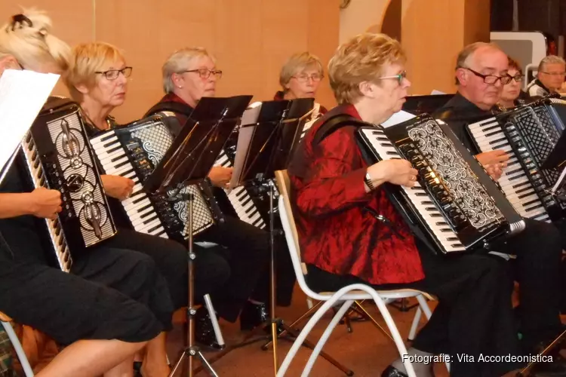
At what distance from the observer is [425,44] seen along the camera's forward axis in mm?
7883

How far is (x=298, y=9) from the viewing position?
19.6 feet

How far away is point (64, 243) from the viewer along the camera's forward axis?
2.27 m

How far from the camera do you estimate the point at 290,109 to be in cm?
307

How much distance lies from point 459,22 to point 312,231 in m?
5.72

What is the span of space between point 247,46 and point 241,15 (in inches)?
8.9

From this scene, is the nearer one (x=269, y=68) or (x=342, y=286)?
(x=342, y=286)

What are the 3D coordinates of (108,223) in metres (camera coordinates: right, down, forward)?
(-0.57, 0.11, 2.45)

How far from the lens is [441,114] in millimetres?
3344

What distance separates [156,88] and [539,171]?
256 centimetres

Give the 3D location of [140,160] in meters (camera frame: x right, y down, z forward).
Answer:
(-0.53, -0.11, 2.84)

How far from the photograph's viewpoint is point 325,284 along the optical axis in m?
2.57

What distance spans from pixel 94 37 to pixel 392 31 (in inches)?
162

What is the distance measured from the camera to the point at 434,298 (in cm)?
254

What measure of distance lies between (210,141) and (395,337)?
899 mm

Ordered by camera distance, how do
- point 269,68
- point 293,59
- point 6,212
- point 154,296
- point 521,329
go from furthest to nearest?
point 269,68 > point 293,59 > point 521,329 > point 154,296 > point 6,212

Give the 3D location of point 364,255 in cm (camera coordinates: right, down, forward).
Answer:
(27, 22, 250)

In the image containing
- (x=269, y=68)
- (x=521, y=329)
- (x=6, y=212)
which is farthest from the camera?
(x=269, y=68)

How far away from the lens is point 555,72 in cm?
679

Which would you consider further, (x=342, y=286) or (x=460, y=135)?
(x=460, y=135)

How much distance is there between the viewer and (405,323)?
12.7 ft

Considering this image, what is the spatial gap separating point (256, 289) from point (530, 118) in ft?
5.07

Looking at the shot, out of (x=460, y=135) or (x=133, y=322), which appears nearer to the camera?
(x=133, y=322)
